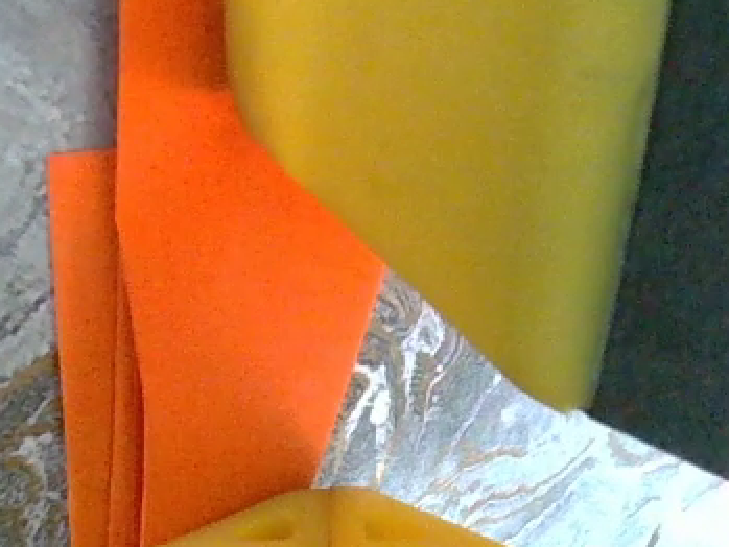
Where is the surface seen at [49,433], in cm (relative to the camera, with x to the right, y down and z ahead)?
(-2.7, 1.4, 6.9)

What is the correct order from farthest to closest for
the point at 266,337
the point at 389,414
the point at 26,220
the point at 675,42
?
the point at 389,414 > the point at 266,337 > the point at 26,220 > the point at 675,42

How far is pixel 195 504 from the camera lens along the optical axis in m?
0.08

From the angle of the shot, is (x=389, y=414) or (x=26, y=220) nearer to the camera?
(x=26, y=220)

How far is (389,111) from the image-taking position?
0.06 m

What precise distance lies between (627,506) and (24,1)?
0.530 ft

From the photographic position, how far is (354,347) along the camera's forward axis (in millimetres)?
94

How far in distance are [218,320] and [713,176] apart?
0.158ft

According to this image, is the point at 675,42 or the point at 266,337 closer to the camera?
the point at 675,42

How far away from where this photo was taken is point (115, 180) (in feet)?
0.22

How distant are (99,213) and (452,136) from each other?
0.105ft

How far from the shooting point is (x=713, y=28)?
4.2 cm

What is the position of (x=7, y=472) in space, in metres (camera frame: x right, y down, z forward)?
(-0.030, 0.017, 0.067)

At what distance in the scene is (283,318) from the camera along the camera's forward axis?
0.277ft

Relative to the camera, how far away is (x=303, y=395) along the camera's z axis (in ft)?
0.29

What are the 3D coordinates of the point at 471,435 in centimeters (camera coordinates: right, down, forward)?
(1.5, 2.4, 12.4)

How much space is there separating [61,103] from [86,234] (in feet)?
0.04

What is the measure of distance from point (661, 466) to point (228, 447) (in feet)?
0.45

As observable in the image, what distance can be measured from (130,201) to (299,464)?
3.8 cm

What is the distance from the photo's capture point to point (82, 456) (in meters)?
0.07

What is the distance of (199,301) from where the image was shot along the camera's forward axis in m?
0.08

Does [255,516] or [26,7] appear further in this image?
[255,516]

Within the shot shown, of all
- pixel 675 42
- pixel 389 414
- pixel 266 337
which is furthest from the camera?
pixel 389 414
